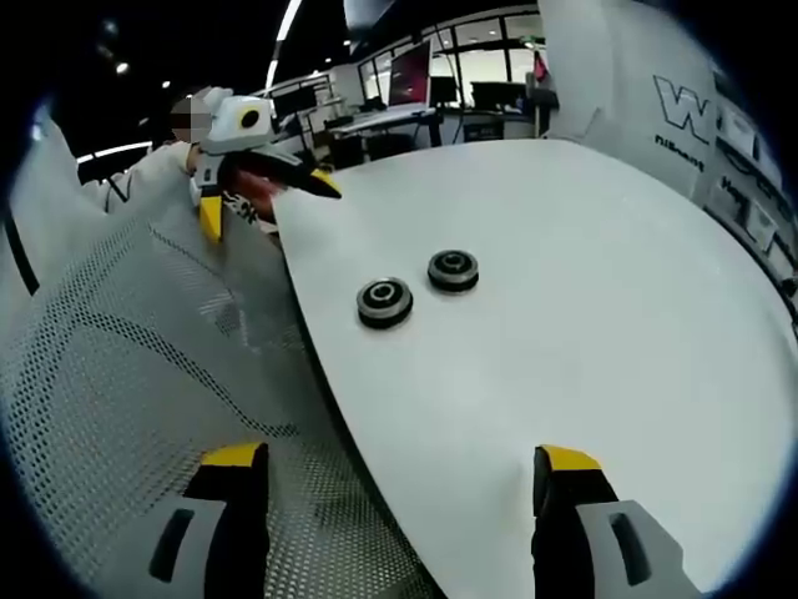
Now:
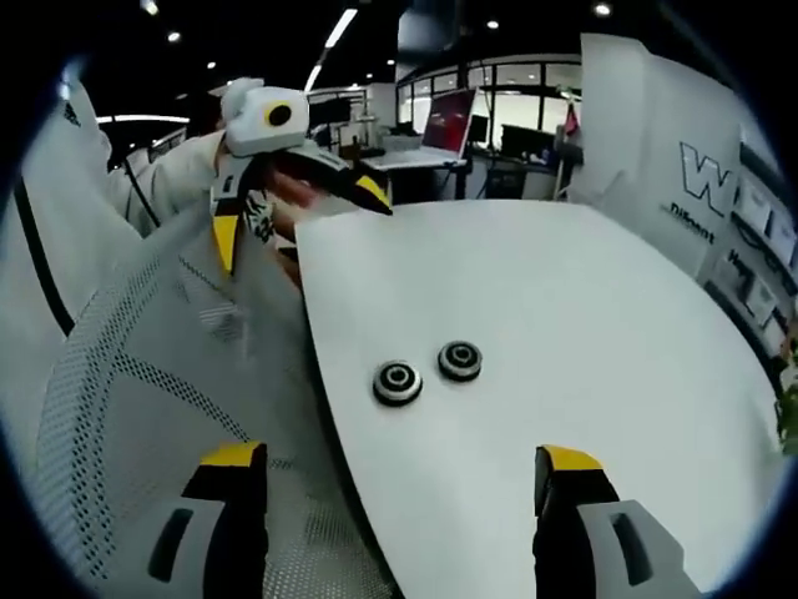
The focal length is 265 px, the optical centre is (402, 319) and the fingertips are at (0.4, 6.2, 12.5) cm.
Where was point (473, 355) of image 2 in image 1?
[466, 261]
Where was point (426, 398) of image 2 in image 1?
[417, 314]
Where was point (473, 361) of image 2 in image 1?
[467, 267]
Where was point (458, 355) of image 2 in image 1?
[448, 262]
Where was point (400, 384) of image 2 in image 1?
[386, 300]
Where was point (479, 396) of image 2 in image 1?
[477, 306]
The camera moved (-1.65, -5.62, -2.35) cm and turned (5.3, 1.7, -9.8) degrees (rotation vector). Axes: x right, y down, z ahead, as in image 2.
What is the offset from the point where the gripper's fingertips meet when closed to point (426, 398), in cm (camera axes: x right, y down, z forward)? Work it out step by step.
Same point in image 1: (417, 314)
Lens distortion: small
Without the rotation = (417, 314) rotated by (-5.3, -1.7, 9.8) degrees = (408, 340)
Disparity in y = 340 − 398 = -58 px
Pixels from centre = 340 − 319 = 21 px
Depth = (focal length × move down − pixels from centre × move ahead) / disparity = (265 × (-5.62) − 21 × (-2.35)) / (-58) = (-1489.3 − (-49.35)) / (-58) = -1439.95 / (-58) = 24.8 cm
Right of the camera ≈ 2.3 cm
Down from the camera ≈ 7.7 cm
Offset = (right, down, depth) − fingertips = (2.3, 7.7, 24.8) − (0.4, 6.2, 12.5) = (1.9, 1.5, 12.3) cm
Would the fingertips close on that exact spot? no
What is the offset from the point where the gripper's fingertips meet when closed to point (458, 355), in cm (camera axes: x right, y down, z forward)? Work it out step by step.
Same point in image 1: (448, 262)
Lens distortion: small
Without the rotation = (448, 262) rotated by (-5.3, -1.7, 9.8) degrees = (446, 295)
Disparity in y = 295 − 355 = -60 px
Pixels from centre = 295 − 319 = -24 px
Depth = (focal length × move down − pixels from centre × move ahead) / disparity = (265 × (-5.62) − (-24) × (-2.35)) / (-60) = (-1489.3 − 56.4) / (-60) = -1545.7 / (-60) = 25.8 cm
Right of the camera ≈ 5.6 cm
Down from the camera ≈ 3.6 cm
Offset = (right, down, depth) − fingertips = (5.6, 3.6, 25.8) − (0.4, 6.2, 12.5) = (5.2, -2.6, 13.3) cm
Would the fingertips close on that exact spot? no
